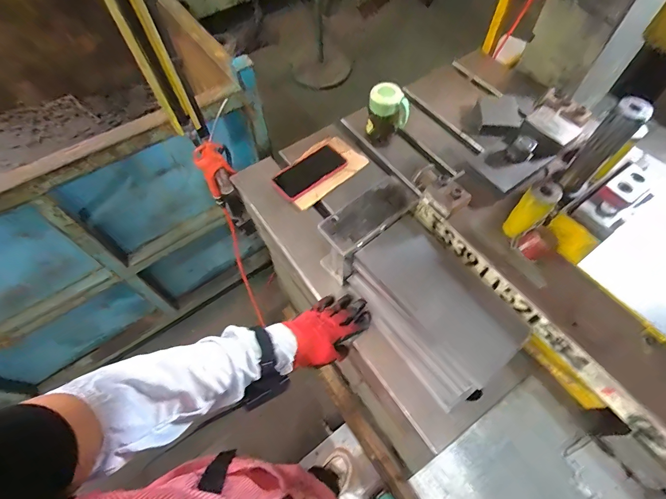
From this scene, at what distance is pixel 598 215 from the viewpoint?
47.1cm

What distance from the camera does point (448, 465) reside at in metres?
0.521

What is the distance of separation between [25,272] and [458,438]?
118.0 centimetres

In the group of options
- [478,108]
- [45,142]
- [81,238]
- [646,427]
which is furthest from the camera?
[45,142]

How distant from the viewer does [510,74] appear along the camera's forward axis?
93.2cm

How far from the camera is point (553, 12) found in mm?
795

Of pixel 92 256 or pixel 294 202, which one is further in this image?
pixel 92 256

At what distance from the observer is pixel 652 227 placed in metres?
0.463

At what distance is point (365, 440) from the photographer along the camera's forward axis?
1245 millimetres

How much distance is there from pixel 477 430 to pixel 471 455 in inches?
1.44

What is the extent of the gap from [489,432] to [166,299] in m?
1.315

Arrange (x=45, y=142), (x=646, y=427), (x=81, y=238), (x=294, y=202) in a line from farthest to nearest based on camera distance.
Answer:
1. (x=45, y=142)
2. (x=81, y=238)
3. (x=294, y=202)
4. (x=646, y=427)

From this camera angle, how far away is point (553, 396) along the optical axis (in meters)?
0.559

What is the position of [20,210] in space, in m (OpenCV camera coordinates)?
(-0.750, -0.094, 0.849)

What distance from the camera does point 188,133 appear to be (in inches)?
30.86

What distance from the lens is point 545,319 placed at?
1.641 ft

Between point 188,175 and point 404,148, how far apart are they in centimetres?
64.2

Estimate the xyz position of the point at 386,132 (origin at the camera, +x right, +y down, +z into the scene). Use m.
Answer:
(0.121, -0.267, 0.806)

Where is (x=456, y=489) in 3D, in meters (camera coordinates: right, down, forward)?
(0.177, 0.342, 0.506)

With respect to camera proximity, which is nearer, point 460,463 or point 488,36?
point 460,463

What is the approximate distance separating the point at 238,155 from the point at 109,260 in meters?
0.533

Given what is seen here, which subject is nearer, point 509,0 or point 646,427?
point 646,427

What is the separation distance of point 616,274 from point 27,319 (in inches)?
57.60
